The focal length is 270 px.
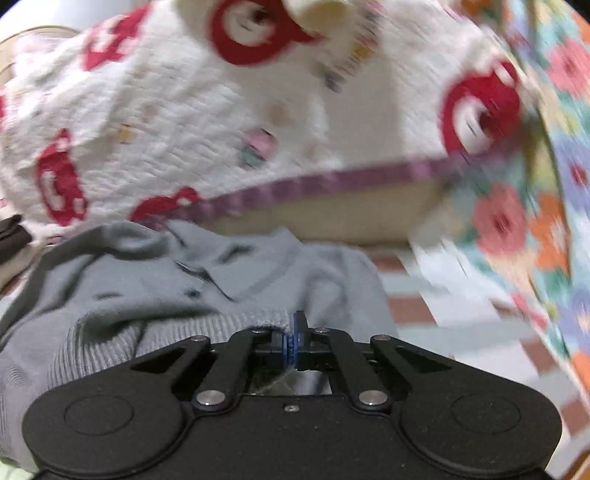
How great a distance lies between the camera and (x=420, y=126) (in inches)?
15.94

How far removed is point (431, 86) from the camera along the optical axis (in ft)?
1.214

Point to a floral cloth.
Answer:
[535,222]

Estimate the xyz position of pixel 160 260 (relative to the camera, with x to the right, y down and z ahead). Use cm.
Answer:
(-22.1, 1.1, 42.8)

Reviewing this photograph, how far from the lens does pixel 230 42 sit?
0.371 meters

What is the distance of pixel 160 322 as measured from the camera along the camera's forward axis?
1.027 ft

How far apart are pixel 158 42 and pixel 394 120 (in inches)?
18.68

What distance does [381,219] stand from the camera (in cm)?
53.0

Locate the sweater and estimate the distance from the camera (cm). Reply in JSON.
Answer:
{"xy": [166, 288], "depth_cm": 36.3}

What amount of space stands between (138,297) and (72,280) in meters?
0.156

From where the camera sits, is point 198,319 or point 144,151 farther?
point 144,151

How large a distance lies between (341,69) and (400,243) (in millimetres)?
333

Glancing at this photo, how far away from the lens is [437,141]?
0.409m

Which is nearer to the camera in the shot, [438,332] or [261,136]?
[438,332]

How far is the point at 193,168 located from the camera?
490 mm

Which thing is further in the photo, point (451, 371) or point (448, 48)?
point (448, 48)

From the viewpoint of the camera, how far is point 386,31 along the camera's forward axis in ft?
1.120

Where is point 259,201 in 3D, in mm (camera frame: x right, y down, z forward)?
(-60, -100, 518)

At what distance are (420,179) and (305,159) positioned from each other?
0.734 feet
